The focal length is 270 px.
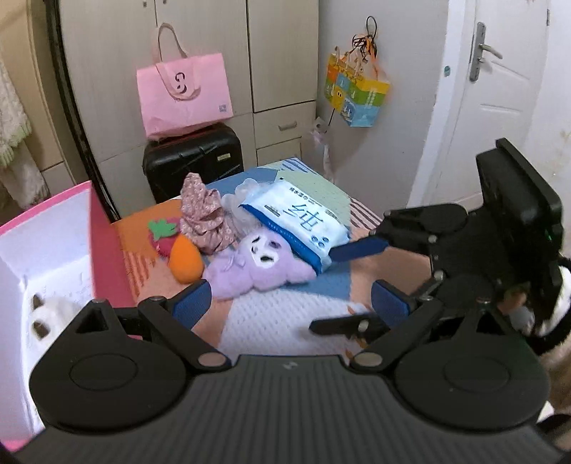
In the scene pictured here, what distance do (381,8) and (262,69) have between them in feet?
1.81

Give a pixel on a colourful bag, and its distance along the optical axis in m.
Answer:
(356, 96), 0.831 m

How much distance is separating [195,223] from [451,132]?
882 millimetres

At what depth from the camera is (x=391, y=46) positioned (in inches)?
28.35

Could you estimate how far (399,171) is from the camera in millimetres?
929

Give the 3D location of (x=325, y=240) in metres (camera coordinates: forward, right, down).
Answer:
(0.307, 0.043, 0.023)

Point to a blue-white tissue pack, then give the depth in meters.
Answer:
(297, 223), 0.310 meters

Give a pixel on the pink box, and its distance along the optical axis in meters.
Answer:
(103, 243), 0.236 meters

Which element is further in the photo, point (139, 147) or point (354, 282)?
point (139, 147)

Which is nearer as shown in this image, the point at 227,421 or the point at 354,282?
the point at 227,421

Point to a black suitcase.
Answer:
[192, 161]

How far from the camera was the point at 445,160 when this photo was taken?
857mm

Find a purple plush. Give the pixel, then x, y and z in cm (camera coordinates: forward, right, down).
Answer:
[260,266], at (26.8, -2.8, 4.7)

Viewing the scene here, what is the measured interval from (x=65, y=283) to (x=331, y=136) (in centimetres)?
123.4

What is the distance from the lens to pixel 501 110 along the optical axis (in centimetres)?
79.4

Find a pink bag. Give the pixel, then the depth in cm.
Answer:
(183, 96), 78.8 cm

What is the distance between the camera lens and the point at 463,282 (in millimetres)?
147

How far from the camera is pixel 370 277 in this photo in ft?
0.98

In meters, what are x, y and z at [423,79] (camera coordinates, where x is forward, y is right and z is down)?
(0.670, 0.423, -0.439)

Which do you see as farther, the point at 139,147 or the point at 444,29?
the point at 139,147

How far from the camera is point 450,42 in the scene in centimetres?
54.0

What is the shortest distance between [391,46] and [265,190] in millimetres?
775

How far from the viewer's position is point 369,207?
1172 mm
